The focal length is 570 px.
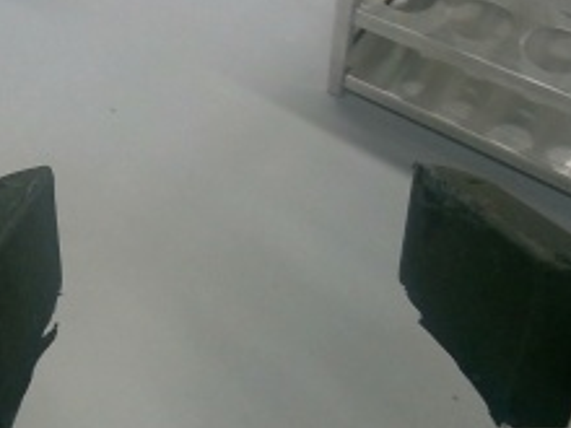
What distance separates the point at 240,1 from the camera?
9.87 inches

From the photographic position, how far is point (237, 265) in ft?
0.612

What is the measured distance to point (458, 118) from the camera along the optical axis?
20.3cm

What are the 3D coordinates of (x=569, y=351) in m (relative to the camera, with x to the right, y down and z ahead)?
(0.037, 0.018, 0.081)

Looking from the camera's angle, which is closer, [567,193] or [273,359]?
[273,359]

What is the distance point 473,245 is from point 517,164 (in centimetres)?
12.1

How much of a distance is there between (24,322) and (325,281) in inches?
4.65

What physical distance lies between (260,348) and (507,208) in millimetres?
100

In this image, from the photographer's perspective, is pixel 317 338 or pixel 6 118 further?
pixel 6 118

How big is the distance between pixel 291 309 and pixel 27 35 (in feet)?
0.565

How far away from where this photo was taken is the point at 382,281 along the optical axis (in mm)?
186

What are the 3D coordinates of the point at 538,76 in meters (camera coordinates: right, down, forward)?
(0.068, -0.038, 0.168)

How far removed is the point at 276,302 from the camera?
0.181m

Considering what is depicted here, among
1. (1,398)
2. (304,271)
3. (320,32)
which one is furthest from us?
(320,32)

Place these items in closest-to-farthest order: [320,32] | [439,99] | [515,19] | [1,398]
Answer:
[1,398] < [515,19] < [439,99] < [320,32]

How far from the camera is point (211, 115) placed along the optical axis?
0.218 meters

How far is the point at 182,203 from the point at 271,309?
50mm

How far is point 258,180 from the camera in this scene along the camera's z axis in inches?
8.01

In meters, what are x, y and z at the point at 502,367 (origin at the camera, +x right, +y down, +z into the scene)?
(0.030, 0.022, 0.086)

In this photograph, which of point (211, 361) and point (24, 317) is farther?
point (211, 361)

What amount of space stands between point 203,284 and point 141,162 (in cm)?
5.5

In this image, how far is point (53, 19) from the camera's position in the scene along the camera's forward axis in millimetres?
244

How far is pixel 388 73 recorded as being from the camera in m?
0.212
